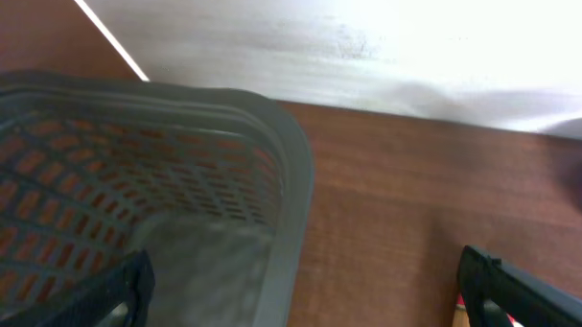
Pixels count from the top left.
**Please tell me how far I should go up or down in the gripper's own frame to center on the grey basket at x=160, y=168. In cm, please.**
down: 8.5cm

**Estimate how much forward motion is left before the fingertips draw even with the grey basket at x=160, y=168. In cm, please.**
21.8cm

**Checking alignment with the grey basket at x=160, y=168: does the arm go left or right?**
left

